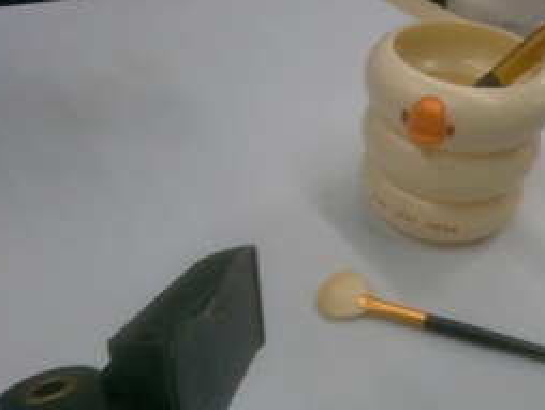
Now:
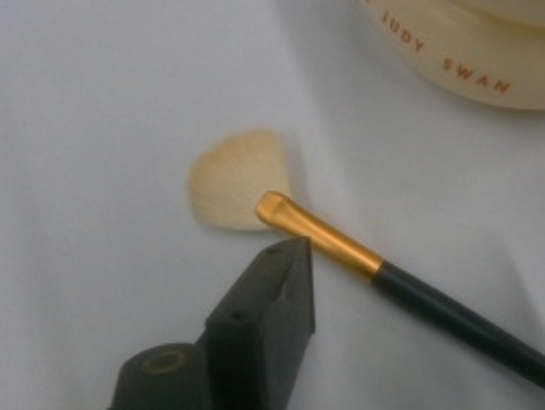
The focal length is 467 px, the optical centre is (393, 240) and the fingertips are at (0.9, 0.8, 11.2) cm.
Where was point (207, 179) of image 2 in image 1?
[330, 294]
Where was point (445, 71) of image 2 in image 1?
[428, 228]
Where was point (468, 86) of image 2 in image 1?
[439, 233]
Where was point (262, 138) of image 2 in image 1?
[349, 273]
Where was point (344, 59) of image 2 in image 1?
[370, 237]
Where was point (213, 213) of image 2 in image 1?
[335, 310]
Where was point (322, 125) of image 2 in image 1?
[371, 266]
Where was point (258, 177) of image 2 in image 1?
[353, 289]
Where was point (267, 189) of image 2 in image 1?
[359, 294]
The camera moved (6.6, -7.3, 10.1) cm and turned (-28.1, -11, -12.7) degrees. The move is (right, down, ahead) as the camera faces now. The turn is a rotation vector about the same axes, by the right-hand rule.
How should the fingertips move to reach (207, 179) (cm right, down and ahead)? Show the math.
Match in image 1: (330, 294)
Lens distortion: small
Without the rotation = (330, 294) rotated by (28.1, 11, 12.7) degrees = (436, 52)
Parallax in x = 436 - 207 = 229 px
Pixels from centre = 436 - 393 = 43 px
Depth = (focal length * move right - pixels from centre * move ahead) / parallax = (467 * 6.6 - 43 * 10.1) / 229 = (3082.2 - 434.3) / 229 = 2647.9 / 229 = 11.6 cm
Right of the camera = (x - centre x) * depth / focal length = (207 - 393) * 11.6 / 467 = -4.6 cm
Down from the camera = (y - centre y) * depth / focal length = (179 - 240) * 11.6 / 467 = -1.5 cm
From the fingertips = (right, down, depth) - fingertips = (-4.6, -1.5, 11.6) - (0.9, 0.8, 11.2) = (-5.5, -2.3, 0.4) cm
Would closing now pinch that exact spot? no
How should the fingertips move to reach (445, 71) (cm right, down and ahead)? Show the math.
Match in image 1: (428, 228)
Lens distortion: small
Without the rotation = (428, 228) rotated by (28.1, 11, 12.7) degrees = (565, -7)
Parallax in x = 565 - 445 = 120 px
Pixels from centre = 565 - 393 = 172 px
Depth = (focal length * move right - pixels from centre * move ahead) / parallax = (467 * 6.6 - 172 * 10.1) / 120 = (3082.2 - 1737.2) / 120 = 1345 / 120 = 11.2 cm
Right of the camera = (x - centre x) * depth / focal length = (445 - 393) * 11.2 / 467 = 1.2 cm
Down from the camera = (y - centre y) * depth / focal length = (71 - 240) * 11.2 / 467 = -4.1 cm
From the fingertips = (right, down, depth) - fingertips = (1.2, -4.1, 11.2) - (0.9, 0.8, 11.2) = (0.3, -4.9, 0.0) cm
Would closing now pinch that exact spot? no
